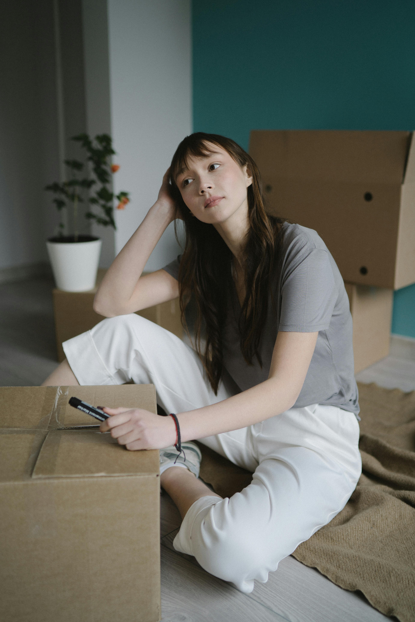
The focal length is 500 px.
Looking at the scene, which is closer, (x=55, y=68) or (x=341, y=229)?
(x=341, y=229)

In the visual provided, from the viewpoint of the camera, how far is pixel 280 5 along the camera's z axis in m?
2.20

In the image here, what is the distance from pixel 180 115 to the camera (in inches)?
106

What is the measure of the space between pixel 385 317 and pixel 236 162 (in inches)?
49.8

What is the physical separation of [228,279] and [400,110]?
1223mm

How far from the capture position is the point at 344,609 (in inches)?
32.8

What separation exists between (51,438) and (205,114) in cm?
227

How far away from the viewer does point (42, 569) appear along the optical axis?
0.67 meters

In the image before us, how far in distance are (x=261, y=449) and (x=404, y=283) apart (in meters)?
0.95

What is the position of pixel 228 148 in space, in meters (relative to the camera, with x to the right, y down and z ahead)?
(0.04, -0.32, 1.00)

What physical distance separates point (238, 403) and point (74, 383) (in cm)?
41

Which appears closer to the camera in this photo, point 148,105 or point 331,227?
point 331,227

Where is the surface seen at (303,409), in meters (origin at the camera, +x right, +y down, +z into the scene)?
(0.19, 0.20, 1.01)

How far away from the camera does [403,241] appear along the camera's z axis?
1651 millimetres

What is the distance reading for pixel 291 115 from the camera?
2.24m

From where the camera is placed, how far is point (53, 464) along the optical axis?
0.66 metres

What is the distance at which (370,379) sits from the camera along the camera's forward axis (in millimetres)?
1845

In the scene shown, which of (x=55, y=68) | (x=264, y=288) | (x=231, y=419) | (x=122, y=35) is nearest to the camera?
(x=231, y=419)

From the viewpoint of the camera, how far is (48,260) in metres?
3.54

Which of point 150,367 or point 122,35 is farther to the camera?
point 122,35

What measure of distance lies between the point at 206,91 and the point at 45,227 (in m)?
1.56

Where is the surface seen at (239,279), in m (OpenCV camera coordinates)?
(0.07, -0.07, 1.11)

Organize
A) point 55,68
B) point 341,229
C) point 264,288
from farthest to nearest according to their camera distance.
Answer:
point 55,68 > point 341,229 > point 264,288
